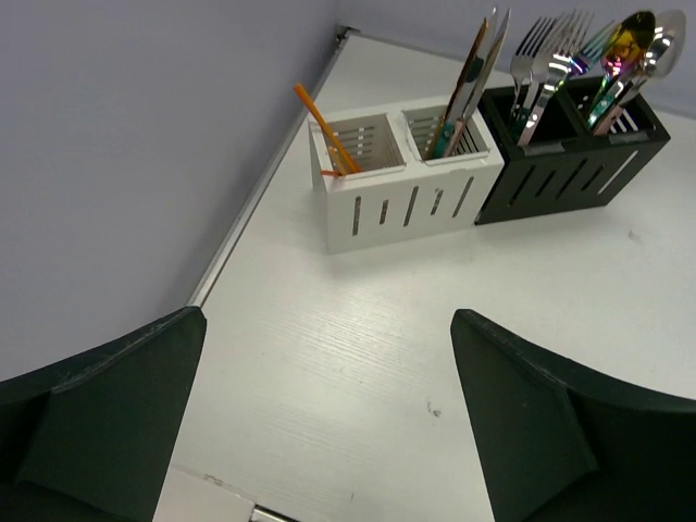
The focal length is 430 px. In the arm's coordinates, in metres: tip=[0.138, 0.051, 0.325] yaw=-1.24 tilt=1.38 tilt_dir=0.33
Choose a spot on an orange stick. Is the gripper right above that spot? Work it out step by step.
Orange stick: pixel (300, 91)
Where the gripper would land: (332, 434)
Offset right in the picture ≈ -0.038 m
Offset up in the picture ≈ 0.296 m
Picture right, in the arm's axes = (cos(yaw), sin(yaw)) = (cos(-1.24), sin(-1.24)) = (0.325, -0.946)
Picture up, in the arm's axes = (-sin(yaw), cos(yaw)) = (0.946, 0.325)
Move = offset right * picture right + offset up * picture up = -0.038 * (0.325, -0.946) + 0.296 * (0.946, 0.325) = (0.268, 0.132) m
Goal = tip + move = (0.138, 0.051) + (0.268, 0.132) = (0.406, 0.183) m
Distance to move = sqrt(0.268^2 + 0.132^2) = 0.299 m
Lined up (within 0.02 m)? 0.299 >= 0.02, so no
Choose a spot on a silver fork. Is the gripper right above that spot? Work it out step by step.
Silver fork: pixel (520, 64)
Where the gripper would land: (332, 434)
Offset right in the picture ≈ 0.197 m
Offset up in the picture ≈ 0.359 m
Picture right, in the arm's axes = (cos(yaw), sin(yaw)) = (cos(-1.24), sin(-1.24)) = (0.325, -0.946)
Picture up, in the arm's axes = (-sin(yaw), cos(yaw)) = (0.946, 0.325)
Move = offset right * picture right + offset up * picture up = 0.197 * (0.325, -0.946) + 0.359 * (0.946, 0.325) = (0.404, -0.070) m
Goal = tip + move = (0.138, 0.051) + (0.404, -0.070) = (0.542, -0.019) m
Distance to move = sqrt(0.404^2 + (-0.070)^2) = 0.410 m
Lined up (within 0.02 m)? 0.410 >= 0.02, so no
